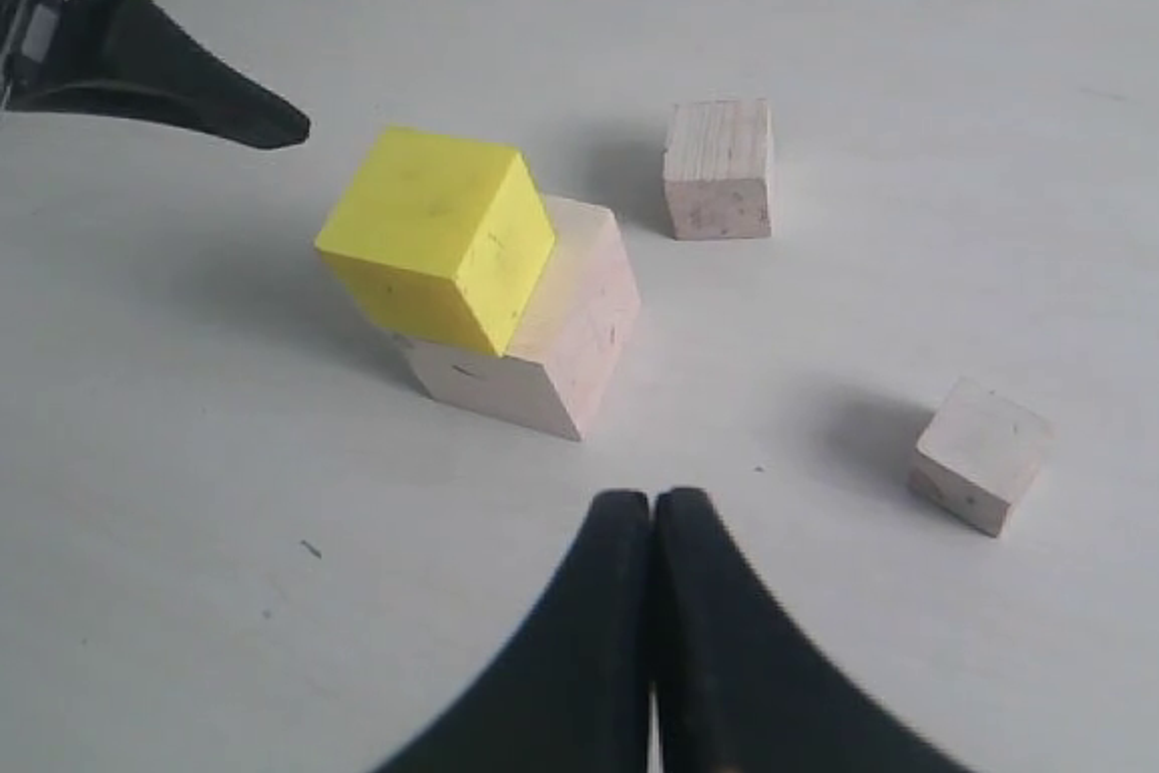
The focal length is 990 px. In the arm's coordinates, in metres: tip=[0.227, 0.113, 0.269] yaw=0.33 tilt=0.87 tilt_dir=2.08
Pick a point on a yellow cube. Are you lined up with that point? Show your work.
Yellow cube: pixel (434, 237)
Where the gripper would land if lowered straight down: (781, 749)
Error right in the image ~ -0.108 m
Error up in the image ~ 0.160 m
Image right, in the arm's axes = (cos(yaw), sin(yaw)) = (cos(0.33), sin(0.33)) = (0.946, 0.324)
Image up, in the arm's axes = (-sin(yaw), cos(yaw)) = (-0.324, 0.946)
Move = error right * image right + error up * image up = -0.108 * (0.946, 0.324) + 0.160 * (-0.324, 0.946) = (-0.154, 0.116) m
Target = tip + move = (0.227, 0.113) + (-0.154, 0.116) = (0.073, 0.229) m
Length of the move = sqrt((-0.154)**2 + 0.116**2) = 0.193 m
Lined up (within 0.02 m)? 0.193 >= 0.02, so no
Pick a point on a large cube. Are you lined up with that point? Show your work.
Large cube: pixel (547, 386)
Where the gripper would land if lowered straight down: (781, 749)
Error right in the image ~ -0.086 m
Error up in the image ~ 0.133 m
Image right, in the arm's axes = (cos(yaw), sin(yaw)) = (cos(0.33), sin(0.33)) = (0.946, 0.324)
Image up, in the arm's axes = (-sin(yaw), cos(yaw)) = (-0.324, 0.946)
Move = error right * image right + error up * image up = -0.086 * (0.946, 0.324) + 0.133 * (-0.324, 0.946) = (-0.124, 0.098) m
Target = tip + move = (0.227, 0.113) + (-0.124, 0.098) = (0.103, 0.211) m
Length of the move = sqrt((-0.124)**2 + 0.098**2) = 0.158 m
Lined up (within 0.02 m)? 0.158 >= 0.02, so no
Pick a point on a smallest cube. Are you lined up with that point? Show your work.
Smallest cube: pixel (985, 446)
Where the gripper would land if lowered straight down: (781, 749)
Error right in the image ~ 0.085 m
Error up in the image ~ 0.103 m
Image right, in the arm's axes = (cos(yaw), sin(yaw)) = (cos(0.33), sin(0.33)) = (0.946, 0.324)
Image up, in the arm's axes = (-sin(yaw), cos(yaw)) = (-0.324, 0.946)
Move = error right * image right + error up * image up = 0.085 * (0.946, 0.324) + 0.103 * (-0.324, 0.946) = (0.047, 0.125) m
Target = tip + move = (0.227, 0.113) + (0.047, 0.125) = (0.274, 0.238) m
Length of the move = sqrt(0.047**2 + 0.125**2) = 0.134 m
Lined up (within 0.02 m)? 0.134 >= 0.02, so no
